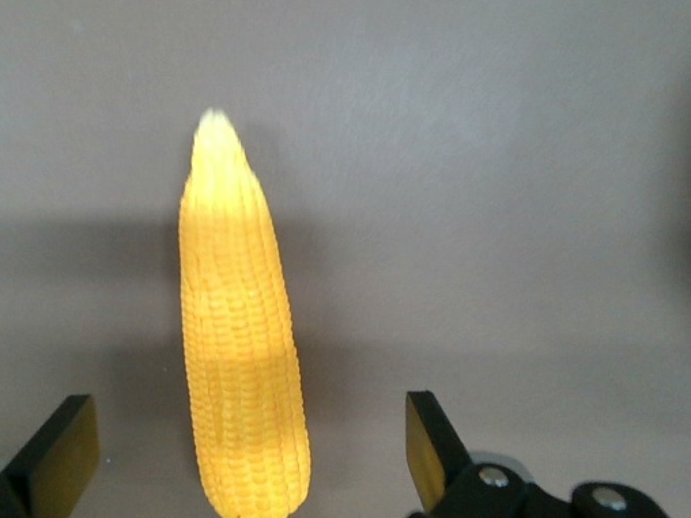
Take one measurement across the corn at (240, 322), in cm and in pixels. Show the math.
Physical span ~ 4.5 cm
Opposite edges: (182, 330), (290, 316)
Span in the image = sqrt((290 - 182)**2 + (330 - 316)**2) = 109 px
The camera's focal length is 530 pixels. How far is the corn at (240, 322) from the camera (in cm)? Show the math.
Distance from the camera = focal length * physical span / span in the image = 530 * 4.5 / 109 = 21.9 cm
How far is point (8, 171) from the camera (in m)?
0.248
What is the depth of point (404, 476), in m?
0.255
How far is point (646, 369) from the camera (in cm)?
24.9
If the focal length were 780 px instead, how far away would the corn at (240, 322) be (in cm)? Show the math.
Distance from the camera = focal length * physical span / span in the image = 780 * 4.5 / 109 = 32.2 cm
